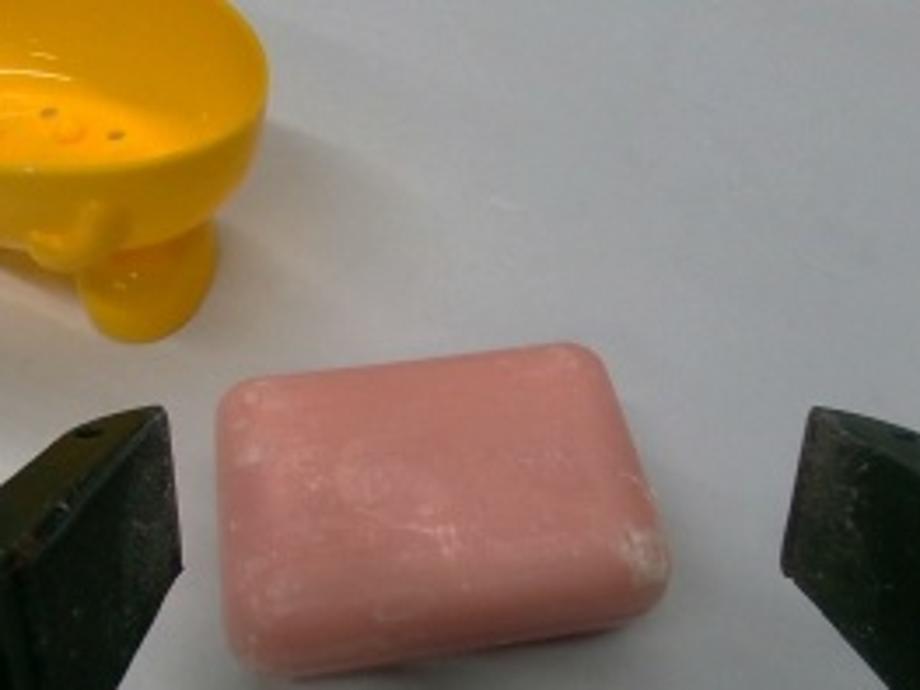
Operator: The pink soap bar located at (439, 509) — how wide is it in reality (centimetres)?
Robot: 7.4 cm.
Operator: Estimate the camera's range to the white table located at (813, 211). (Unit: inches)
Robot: 8.3 in.
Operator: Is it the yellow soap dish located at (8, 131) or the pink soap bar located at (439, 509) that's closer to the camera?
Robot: The pink soap bar.
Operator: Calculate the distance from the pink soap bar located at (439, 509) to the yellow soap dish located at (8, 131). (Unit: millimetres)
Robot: 142 mm.
